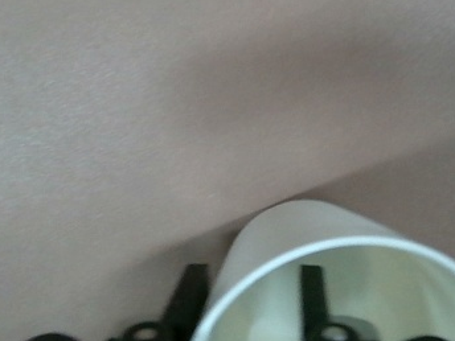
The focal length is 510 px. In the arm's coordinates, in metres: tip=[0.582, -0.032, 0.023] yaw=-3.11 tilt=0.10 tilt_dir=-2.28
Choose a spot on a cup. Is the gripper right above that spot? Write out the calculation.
Cup: pixel (388, 279)
Spot straight below the gripper: (252, 288)
Gap right in the image ~ 0.047 m
Gap up in the image ~ 0.006 m
Image right, in the arm's axes = (cos(yaw), sin(yaw)) = (cos(-3.11), sin(-3.11)) = (-1.000, -0.032)
Image up, in the arm's axes = (-sin(yaw), cos(yaw)) = (0.032, -1.000)
Move = gap right * image right + gap up * image up = 0.047 * (-1.000, -0.032) + 0.006 * (0.032, -1.000) = (-0.047, -0.008) m
New position = tip + move = (0.582, -0.032) + (-0.047, -0.008) = (0.535, -0.040) m
Length of the move = sqrt((-0.047)**2 + (-0.008)**2) = 0.048 m
Lined up (within 0.02 m)? 0.048 >= 0.02, so no
